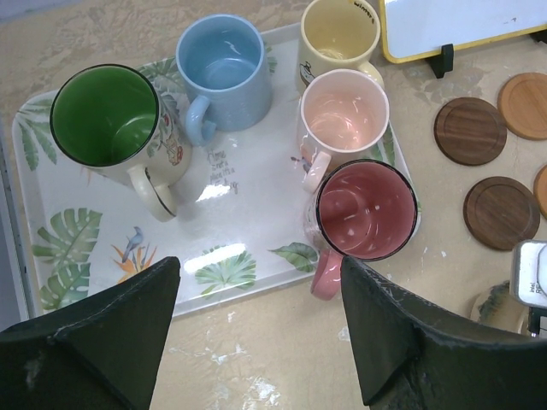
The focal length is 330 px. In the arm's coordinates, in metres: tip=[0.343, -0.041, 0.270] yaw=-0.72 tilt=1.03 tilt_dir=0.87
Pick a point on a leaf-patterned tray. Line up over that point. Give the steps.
Leaf-patterned tray: pixel (236, 238)
Where the gripper would land: (274, 271)
Gap right in the image ≈ -0.044 m
Gap up in the image ≈ 0.038 m
Image right, in the arm's axes = (cos(yaw), sin(yaw)) = (cos(-0.72), sin(-0.72)) = (0.752, -0.659)
Image up, in the arm's axes = (-sin(yaw), cos(yaw)) = (0.659, 0.752)
Move = gap right · image right + gap up · image up = -0.044 · (0.752, -0.659) + 0.038 · (0.659, 0.752) = (-0.008, 0.058) m
Goal = tip + move = (0.343, -0.041) + (-0.008, 0.058) = (0.335, 0.017) m
Distance to move = √((-0.008)² + 0.058²) = 0.059 m
Lined up before moving (within 0.02 m)? 0.059 ≥ 0.02, so no
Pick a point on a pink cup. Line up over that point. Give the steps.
Pink cup: pixel (361, 213)
Where the gripper would land: (274, 271)
Gap right in the image ≈ 0.104 m
Gap up in the image ≈ 0.067 m
Image right, in the arm's axes = (cos(yaw), sin(yaw)) = (cos(-0.72), sin(-0.72)) = (0.752, -0.659)
Image up, in the arm's axes = (-sin(yaw), cos(yaw)) = (0.659, 0.752)
Move = gap right · image right + gap up · image up = 0.104 · (0.752, -0.659) + 0.067 · (0.659, 0.752) = (0.122, -0.018) m
Goal = tip + move = (0.343, -0.041) + (0.122, -0.018) = (0.465, -0.059) m
Distance to move = √(0.122² + (-0.018)²) = 0.123 m
Lined up before moving (within 0.02 m)? 0.123 ≥ 0.02, so no
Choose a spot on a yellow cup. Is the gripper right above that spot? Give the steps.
Yellow cup: pixel (338, 29)
Where the gripper would land: (274, 271)
Gap right in the image ≈ 0.075 m
Gap up in the image ≈ 0.272 m
Image right, in the arm's axes = (cos(yaw), sin(yaw)) = (cos(-0.72), sin(-0.72)) = (0.752, -0.659)
Image up, in the arm's axes = (-sin(yaw), cos(yaw)) = (0.659, 0.752)
Move = gap right · image right + gap up · image up = 0.075 · (0.752, -0.659) + 0.272 · (0.659, 0.752) = (0.236, 0.155) m
Goal = tip + move = (0.343, -0.041) + (0.236, 0.155) = (0.579, 0.114) m
Distance to move = √(0.236² + 0.155²) = 0.282 m
Lined up (within 0.02 m)? 0.282 ≥ 0.02, so no
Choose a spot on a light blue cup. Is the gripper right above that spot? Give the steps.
Light blue cup: pixel (220, 50)
Where the gripper would land: (274, 271)
Gap right in the image ≈ -0.064 m
Gap up in the image ≈ 0.259 m
Image right, in the arm's axes = (cos(yaw), sin(yaw)) = (cos(-0.72), sin(-0.72)) = (0.752, -0.659)
Image up, in the arm's axes = (-sin(yaw), cos(yaw)) = (0.659, 0.752)
Move = gap right · image right + gap up · image up = -0.064 · (0.752, -0.659) + 0.259 · (0.659, 0.752) = (0.123, 0.237) m
Goal = tip + move = (0.343, -0.041) + (0.123, 0.237) = (0.466, 0.196) m
Distance to move = √(0.123² + 0.237²) = 0.267 m
Lined up (within 0.02 m)? 0.267 ≥ 0.02, so no
